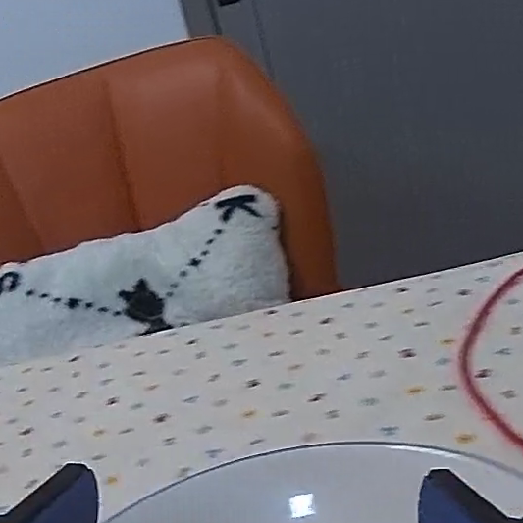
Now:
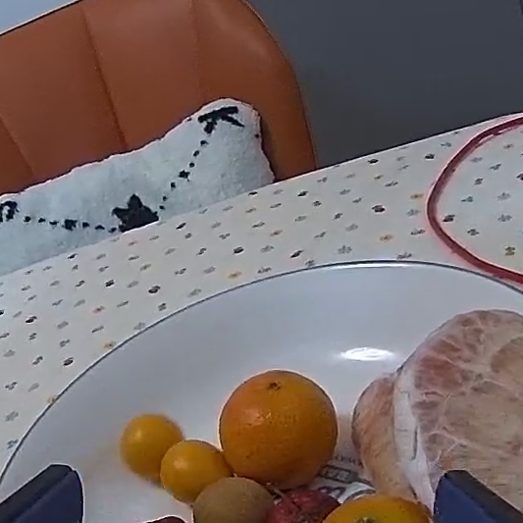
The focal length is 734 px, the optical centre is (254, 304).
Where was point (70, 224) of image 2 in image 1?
[73, 303]
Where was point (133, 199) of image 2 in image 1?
[141, 283]
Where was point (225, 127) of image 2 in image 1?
[242, 216]
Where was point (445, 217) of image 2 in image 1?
[479, 372]
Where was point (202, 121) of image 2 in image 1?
[219, 207]
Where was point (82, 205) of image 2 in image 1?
[88, 284]
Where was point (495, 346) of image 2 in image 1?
out of view
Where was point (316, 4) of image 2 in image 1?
[340, 80]
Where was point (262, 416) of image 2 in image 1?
out of view
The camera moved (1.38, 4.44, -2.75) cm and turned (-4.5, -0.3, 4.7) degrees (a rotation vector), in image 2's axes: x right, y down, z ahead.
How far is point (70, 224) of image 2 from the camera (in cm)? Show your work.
Same point in image 1: (73, 303)
Lens distortion: too large to triangulate
Depth ≈ 82.3 cm
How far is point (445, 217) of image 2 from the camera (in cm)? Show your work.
Same point in image 1: (479, 372)
Lens distortion: too large to triangulate
Depth ≈ 39.3 cm
